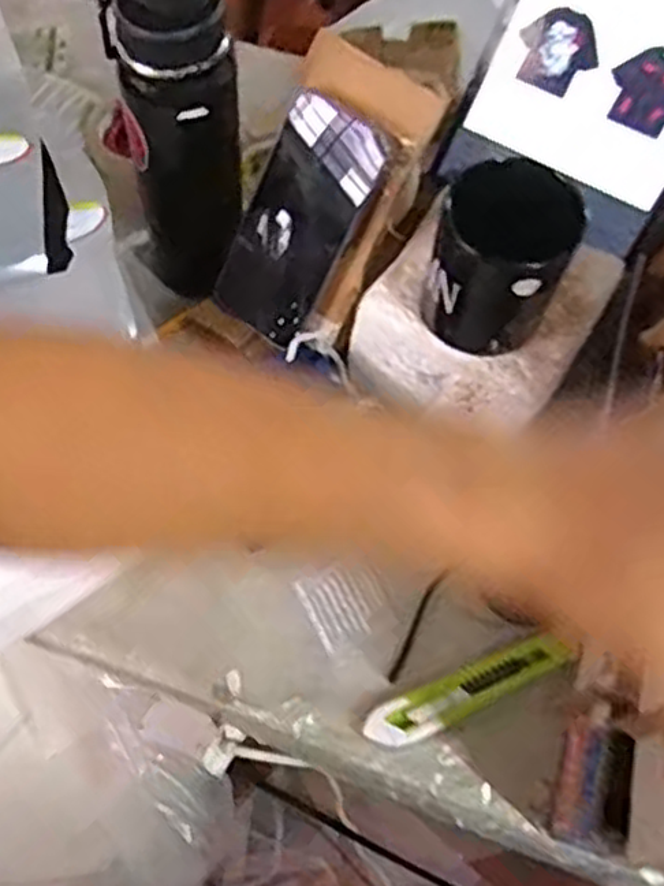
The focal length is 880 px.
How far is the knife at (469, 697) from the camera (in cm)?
57.1
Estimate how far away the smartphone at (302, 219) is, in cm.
60.7
